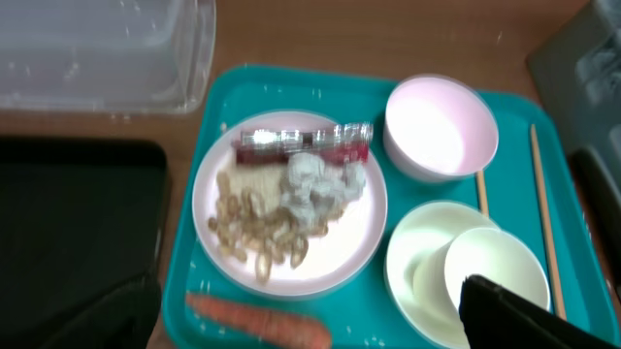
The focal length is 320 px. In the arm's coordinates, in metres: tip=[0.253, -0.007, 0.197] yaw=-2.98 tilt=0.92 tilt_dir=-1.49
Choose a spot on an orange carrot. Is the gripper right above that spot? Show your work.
Orange carrot: pixel (292, 331)
Spot straight below the gripper: (285, 313)
Offset right in the image ~ 0.006 m
Offset up in the image ~ -0.013 m
Image right, in the arm's axes = (cos(yaw), sin(yaw)) = (cos(-2.98), sin(-2.98)) = (-0.987, -0.161)
Image up, in the arm's axes = (-sin(yaw), cos(yaw)) = (0.161, -0.987)
Move = offset right * image right + offset up * image up = 0.006 * (-0.987, -0.161) + (-0.013) * (0.161, -0.987) = (-0.008, 0.012) m
Target = tip + move = (0.253, -0.007) + (-0.008, 0.012) = (0.245, 0.005) m
Distance to move = sqrt((-0.008)**2 + 0.012**2) = 0.014 m
Lined up (within 0.02 m)? 0.014 < 0.02, so yes
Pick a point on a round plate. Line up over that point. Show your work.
Round plate: pixel (342, 251)
Spot straight below the gripper: (285, 313)
Offset right in the image ~ 0.052 m
Offset up in the image ~ 0.056 m
Image right, in the arm's axes = (cos(yaw), sin(yaw)) = (cos(-2.98), sin(-2.98)) = (-0.987, -0.161)
Image up, in the arm's axes = (-sin(yaw), cos(yaw)) = (0.161, -0.987)
Move = offset right * image right + offset up * image up = 0.052 * (-0.987, -0.161) + 0.056 * (0.161, -0.987) = (-0.042, -0.064) m
Target = tip + move = (0.253, -0.007) + (-0.042, -0.064) = (0.211, -0.071) m
Distance to move = sqrt((-0.042)**2 + (-0.064)**2) = 0.077 m
Lined up to begin with (within 0.02 m)? 0.077 >= 0.02, so no
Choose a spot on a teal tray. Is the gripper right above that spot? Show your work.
Teal tray: pixel (255, 90)
Spot straight below the gripper: (285, 313)
Offset right in the image ~ -0.046 m
Offset up in the image ~ 0.241 m
Image right, in the arm's axes = (cos(yaw), sin(yaw)) = (cos(-2.98), sin(-2.98)) = (-0.987, -0.161)
Image up, in the arm's axes = (-sin(yaw), cos(yaw)) = (0.161, -0.987)
Move = offset right * image right + offset up * image up = -0.046 * (-0.987, -0.161) + 0.241 * (0.161, -0.987) = (0.084, -0.230) m
Target = tip + move = (0.253, -0.007) + (0.084, -0.230) = (0.337, -0.237) m
Distance to move = sqrt(0.084**2 + (-0.230)**2) = 0.245 m
Lined up (within 0.02 m)? 0.245 >= 0.02, so no
